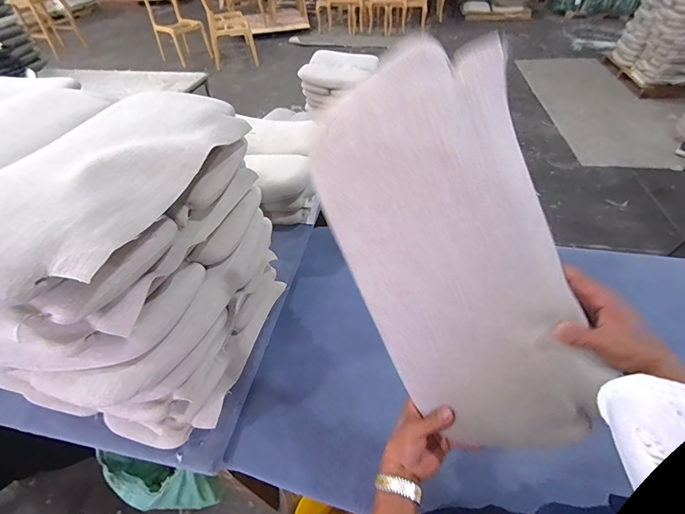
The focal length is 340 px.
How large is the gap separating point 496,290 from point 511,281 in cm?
1.7

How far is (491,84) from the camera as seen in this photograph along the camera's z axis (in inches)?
12.05

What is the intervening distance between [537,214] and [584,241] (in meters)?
2.375

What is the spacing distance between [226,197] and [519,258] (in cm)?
45.7

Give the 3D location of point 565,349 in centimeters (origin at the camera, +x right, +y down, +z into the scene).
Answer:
(22.3, 9.3, 34.2)

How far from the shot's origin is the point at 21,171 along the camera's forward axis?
1.374 ft

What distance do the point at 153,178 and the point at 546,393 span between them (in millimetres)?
519

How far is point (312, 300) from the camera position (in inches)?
36.62

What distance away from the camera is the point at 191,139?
482 millimetres

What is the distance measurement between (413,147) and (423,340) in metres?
0.221

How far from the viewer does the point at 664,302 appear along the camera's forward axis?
0.906 metres

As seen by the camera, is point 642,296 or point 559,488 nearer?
point 559,488

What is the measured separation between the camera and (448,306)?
1.245ft

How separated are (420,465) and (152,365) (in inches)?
15.31

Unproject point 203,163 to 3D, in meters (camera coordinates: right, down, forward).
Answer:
(-0.192, -0.129, 0.471)

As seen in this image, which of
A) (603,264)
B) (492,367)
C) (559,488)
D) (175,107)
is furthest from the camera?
(603,264)

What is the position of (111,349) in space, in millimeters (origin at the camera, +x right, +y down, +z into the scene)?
(-294, 118, 436)

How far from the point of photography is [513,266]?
344 mm

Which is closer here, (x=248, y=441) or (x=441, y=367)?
(x=441, y=367)

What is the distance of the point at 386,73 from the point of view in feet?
1.076

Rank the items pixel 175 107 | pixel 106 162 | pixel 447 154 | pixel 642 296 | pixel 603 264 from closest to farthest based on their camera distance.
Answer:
pixel 447 154, pixel 106 162, pixel 175 107, pixel 642 296, pixel 603 264

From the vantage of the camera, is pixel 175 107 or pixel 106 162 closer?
pixel 106 162

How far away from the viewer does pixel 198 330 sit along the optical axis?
21.82 inches
